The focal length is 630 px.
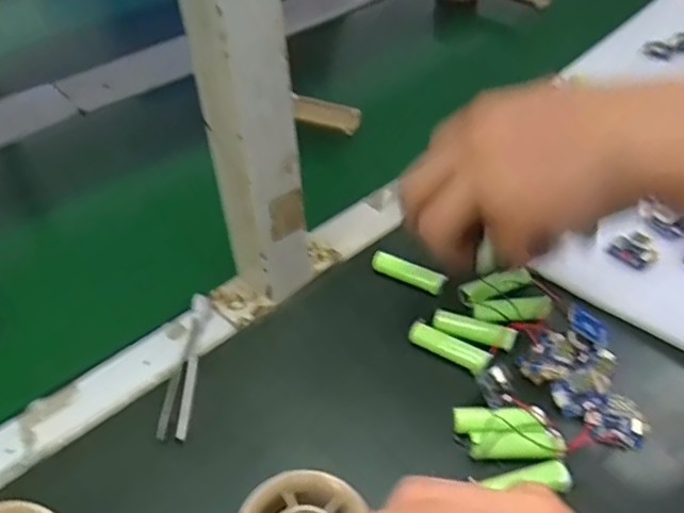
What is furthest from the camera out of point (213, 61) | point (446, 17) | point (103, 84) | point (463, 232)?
point (446, 17)

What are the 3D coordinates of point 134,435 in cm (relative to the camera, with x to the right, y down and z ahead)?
(-12.1, 10.5, 36.4)

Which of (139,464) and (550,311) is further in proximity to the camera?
(550,311)

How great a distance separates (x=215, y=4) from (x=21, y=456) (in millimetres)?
271

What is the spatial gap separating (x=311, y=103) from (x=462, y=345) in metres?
0.28

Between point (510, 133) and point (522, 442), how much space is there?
0.17 m

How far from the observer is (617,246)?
45.2 centimetres

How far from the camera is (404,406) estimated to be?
0.42 metres

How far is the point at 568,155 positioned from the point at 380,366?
0.20 meters

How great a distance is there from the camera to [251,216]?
38.3 cm

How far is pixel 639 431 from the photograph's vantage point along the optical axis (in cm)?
35.5

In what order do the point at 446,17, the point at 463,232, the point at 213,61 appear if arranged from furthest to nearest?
the point at 446,17
the point at 463,232
the point at 213,61

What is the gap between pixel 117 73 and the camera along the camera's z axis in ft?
2.24

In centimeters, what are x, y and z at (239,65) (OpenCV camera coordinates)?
(-5.3, -9.8, 32.0)

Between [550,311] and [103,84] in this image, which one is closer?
[550,311]

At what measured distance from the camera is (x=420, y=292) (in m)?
0.44

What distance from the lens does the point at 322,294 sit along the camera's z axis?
1.467 ft

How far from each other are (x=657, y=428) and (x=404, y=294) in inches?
7.07

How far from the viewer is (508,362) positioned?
397 millimetres

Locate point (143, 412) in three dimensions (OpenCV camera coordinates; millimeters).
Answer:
(-119, 93, 375)

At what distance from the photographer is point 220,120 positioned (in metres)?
0.35

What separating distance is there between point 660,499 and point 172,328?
33.8cm

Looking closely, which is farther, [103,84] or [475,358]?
[103,84]
